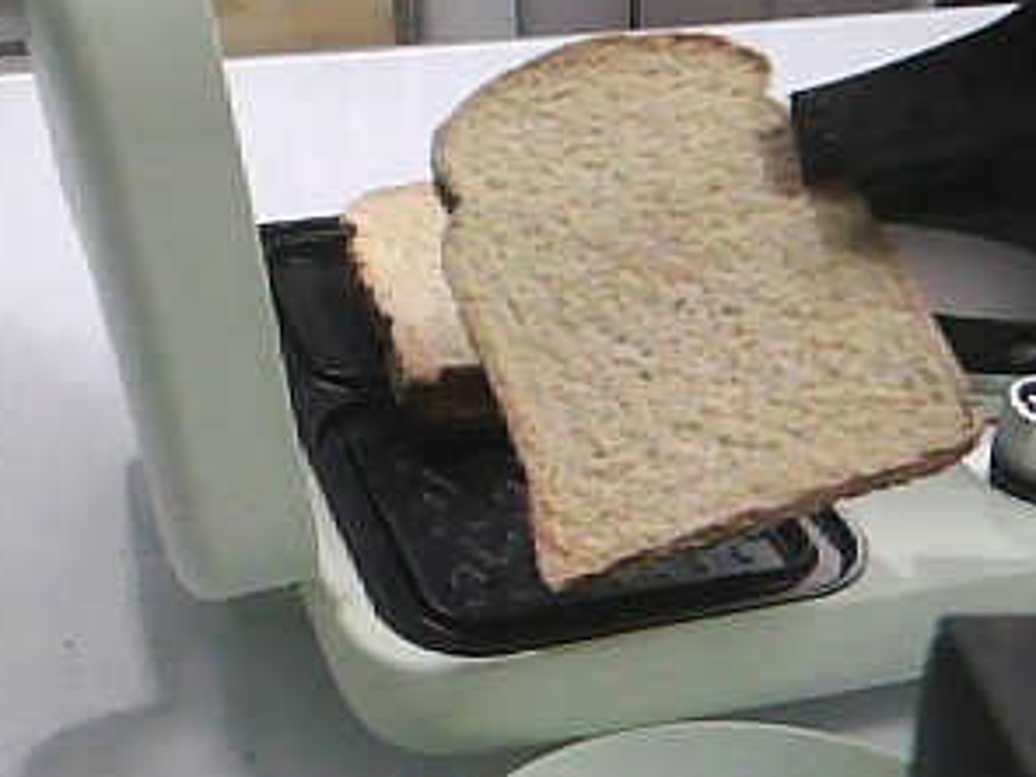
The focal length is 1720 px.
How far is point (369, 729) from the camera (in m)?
0.43
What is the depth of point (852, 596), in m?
0.45
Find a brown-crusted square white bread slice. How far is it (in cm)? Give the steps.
Pixel: (712, 348)
Endpoints: (477, 344), (871, 221)
Size in pixels = √((871 − 477)² + (344 − 221)²) = 413 px
Real size ≈ 9.6 cm
Depth = focal length × real size ÷ size in pixels = 1720 × 9.6 ÷ 413 = 40.0 cm
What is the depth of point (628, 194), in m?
0.42
